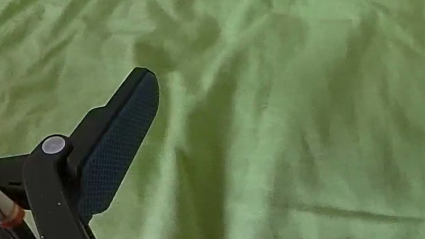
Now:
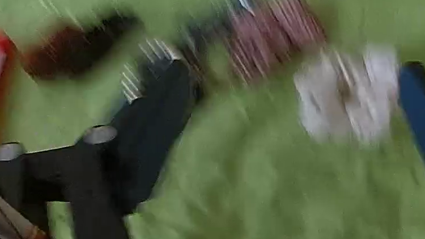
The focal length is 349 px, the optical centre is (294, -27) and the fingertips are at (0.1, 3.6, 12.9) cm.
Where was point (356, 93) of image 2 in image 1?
out of view
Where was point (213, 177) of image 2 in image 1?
out of view
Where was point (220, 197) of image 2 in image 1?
out of view
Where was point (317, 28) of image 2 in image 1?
out of view
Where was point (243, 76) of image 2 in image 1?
out of view
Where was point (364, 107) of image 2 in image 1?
out of view
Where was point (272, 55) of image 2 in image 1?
out of view
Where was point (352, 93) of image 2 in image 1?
out of view
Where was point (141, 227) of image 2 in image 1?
[82, 41]
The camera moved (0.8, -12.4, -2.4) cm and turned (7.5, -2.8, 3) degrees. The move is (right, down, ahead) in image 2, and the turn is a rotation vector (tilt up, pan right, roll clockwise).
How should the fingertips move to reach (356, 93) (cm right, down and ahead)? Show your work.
Same point in image 1: out of view, so can't triangulate
Depth ≈ 22.9 cm
Right of the camera ≈ 4.3 cm
Down from the camera ≈ 8.4 cm
From the fingertips = (right, down, depth) - fingertips = (4.3, 8.4, 22.9) - (0.1, 3.6, 12.9) = (4.2, 4.8, 10.0) cm
If I closed now, would that point be between the fingertips? no
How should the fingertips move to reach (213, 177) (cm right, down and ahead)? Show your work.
Same point in image 1: out of view, so can't triangulate
Depth ≈ 22.7 cm
Right of the camera ≈ -6.1 cm
Down from the camera ≈ 15.5 cm
From the fingertips = (right, down, depth) - fingertips = (-6.1, 15.5, 22.7) - (0.1, 3.6, 12.9) = (-6.2, 11.9, 9.8) cm
If I closed now, would that point be between the fingertips? no
